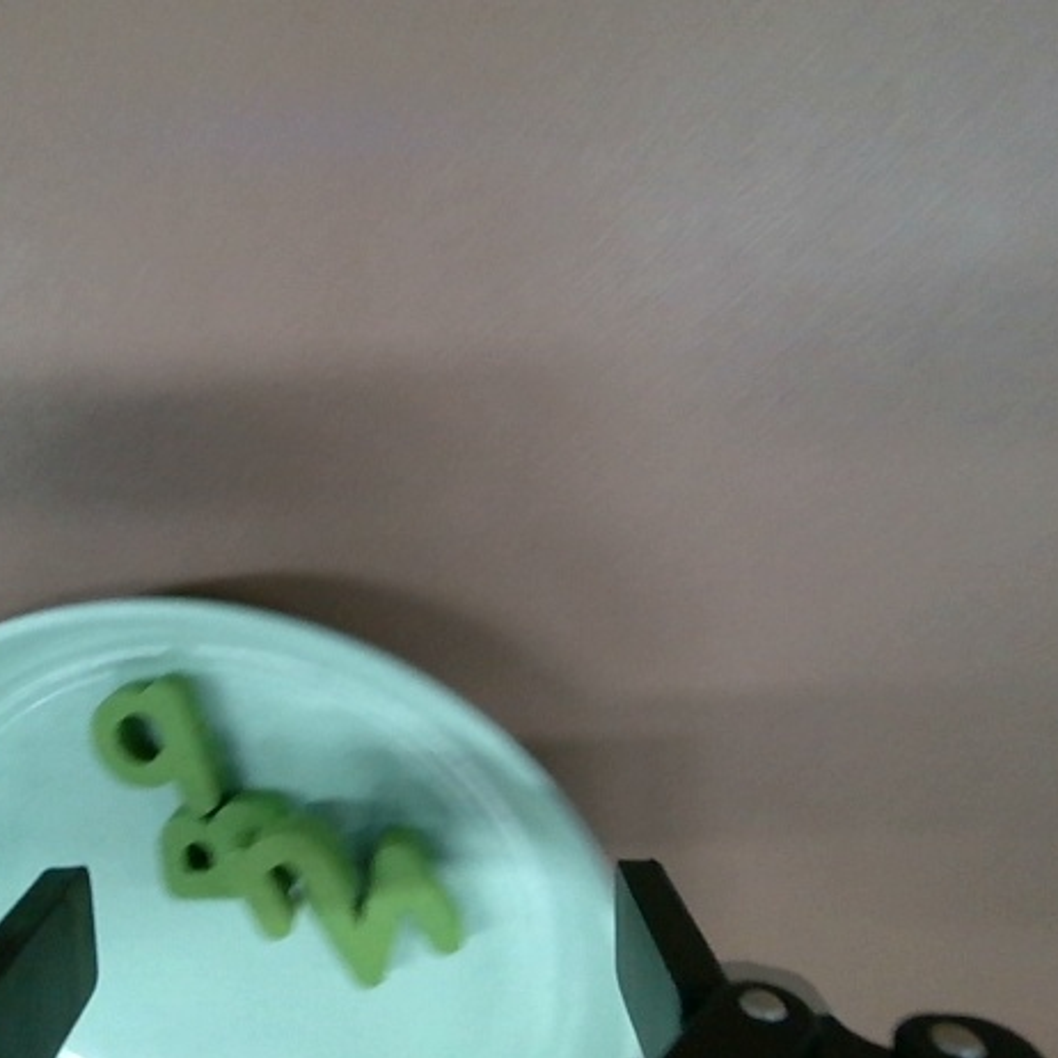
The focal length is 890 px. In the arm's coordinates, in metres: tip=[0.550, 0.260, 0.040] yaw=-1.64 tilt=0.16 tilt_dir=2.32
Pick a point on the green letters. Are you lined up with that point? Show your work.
Green letters: at (275, 853)
Where the gripper would land: (383, 778)
Gap right in the picture ≈ -0.023 m
Gap up in the picture ≈ -0.015 m
Picture right, in the arm's axes = (cos(yaw), sin(yaw)) = (cos(-1.64), sin(-1.64)) = (-0.069, -0.998)
Picture up, in the arm's axes = (-sin(yaw), cos(yaw)) = (0.998, -0.069)
Move = gap right * picture right + gap up * picture up = -0.023 * (-0.069, -0.998) + (-0.015) * (0.998, -0.069) = (-0.013, 0.024) m
New position = tip + move = (0.550, 0.260) + (-0.013, 0.024) = (0.537, 0.284) m
Distance to move = sqrt((-0.013)^2 + 0.024^2) = 0.027 m
Lined up (within 0.02 m)? 0.027 >= 0.02, so no
